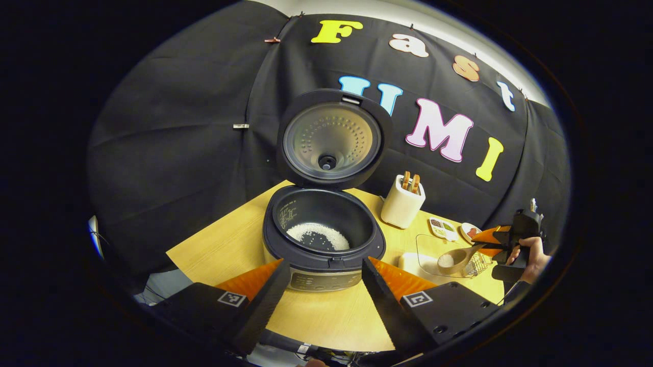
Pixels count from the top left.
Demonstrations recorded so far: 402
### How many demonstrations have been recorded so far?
So far, 402 demonstrations have been recorded.

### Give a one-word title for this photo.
Kitchenware

### If you measured from the camera, would pixel (444, 228) or pixel (371, 270) be closer? Answer in a sentence.
Measured from the camera, the closer of pixel (444, 228) and pixel (371, 270) is pixel (371, 270).

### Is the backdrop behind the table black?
Yes, it's black.

### What distance separates pixel (317, 230) from the camera? A rough figure will do. Tell me briefly.
The depth of pixel (317, 230) is 16 in.

### Estimate depth: pixel (248, 230). A rough figure will do. Tell me briefly.
The distance from the camera to pixel (248, 230) is 16 in.

### Which sits in front relative to the camera, pixel (221, 230) or the rice cooker at (326, 258)? Answer in a sentence.
Out of pixel (221, 230) and the rice cooker at (326, 258), closest to the camera is the rice cooker at (326, 258).

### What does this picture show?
A fisheye view from a gripper shows an open appliance with white grains inside on a wooden table, in front of a black curtain with colourful letters.

